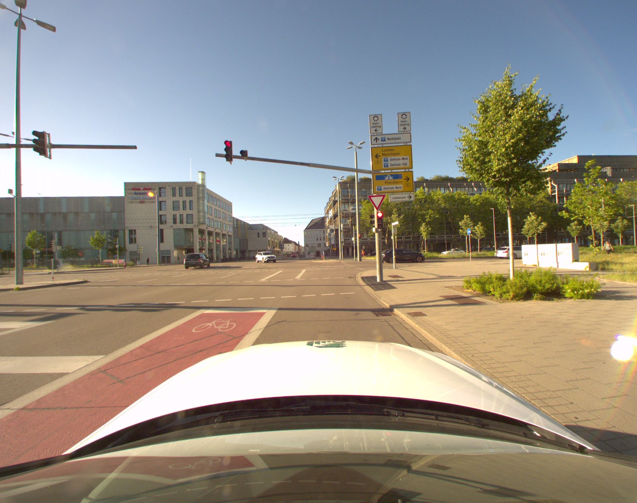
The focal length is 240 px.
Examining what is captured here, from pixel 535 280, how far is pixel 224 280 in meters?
12.9

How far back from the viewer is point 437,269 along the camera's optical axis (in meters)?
15.5

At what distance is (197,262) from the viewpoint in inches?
945

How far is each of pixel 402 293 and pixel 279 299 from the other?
4032 millimetres

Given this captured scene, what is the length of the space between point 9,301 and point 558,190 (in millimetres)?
100197

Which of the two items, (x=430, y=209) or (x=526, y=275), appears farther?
(x=430, y=209)

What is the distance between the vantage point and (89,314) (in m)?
6.11

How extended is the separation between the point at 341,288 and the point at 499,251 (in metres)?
26.6

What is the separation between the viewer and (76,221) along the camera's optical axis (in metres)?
59.5

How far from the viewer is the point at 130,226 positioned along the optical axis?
60.3 meters

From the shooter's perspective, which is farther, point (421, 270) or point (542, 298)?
point (421, 270)

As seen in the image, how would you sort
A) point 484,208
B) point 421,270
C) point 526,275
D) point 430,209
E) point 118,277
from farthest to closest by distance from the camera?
point 484,208 > point 430,209 > point 118,277 > point 421,270 > point 526,275

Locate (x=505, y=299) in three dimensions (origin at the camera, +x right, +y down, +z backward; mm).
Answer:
(4788, 1273, -6242)

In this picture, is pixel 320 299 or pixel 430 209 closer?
pixel 320 299

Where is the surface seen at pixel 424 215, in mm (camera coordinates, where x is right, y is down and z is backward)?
(23619, -8014, -55683)

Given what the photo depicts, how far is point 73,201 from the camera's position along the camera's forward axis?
195ft

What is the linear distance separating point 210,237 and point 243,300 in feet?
254

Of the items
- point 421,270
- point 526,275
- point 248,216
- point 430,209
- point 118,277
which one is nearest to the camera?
point 526,275

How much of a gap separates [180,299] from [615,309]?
36.0 feet

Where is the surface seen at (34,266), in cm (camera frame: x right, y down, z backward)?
(-4805, 267, -3965)

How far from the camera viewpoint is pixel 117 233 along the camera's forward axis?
60.1 metres

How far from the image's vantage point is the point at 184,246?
205 feet

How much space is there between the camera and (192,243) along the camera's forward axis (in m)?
65.6
